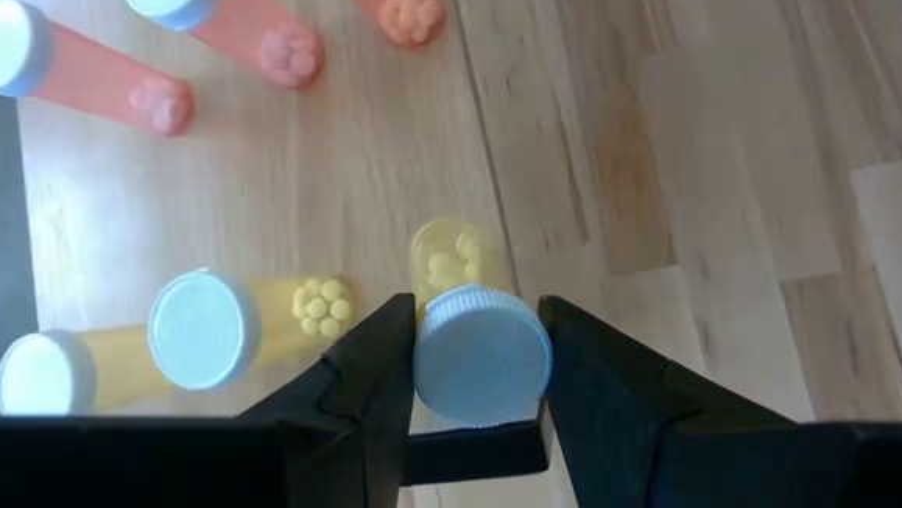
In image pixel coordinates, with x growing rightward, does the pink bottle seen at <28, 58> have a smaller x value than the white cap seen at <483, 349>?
yes
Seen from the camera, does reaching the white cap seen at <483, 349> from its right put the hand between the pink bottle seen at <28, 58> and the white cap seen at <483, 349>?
no
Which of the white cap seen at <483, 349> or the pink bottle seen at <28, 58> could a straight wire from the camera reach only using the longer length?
the pink bottle
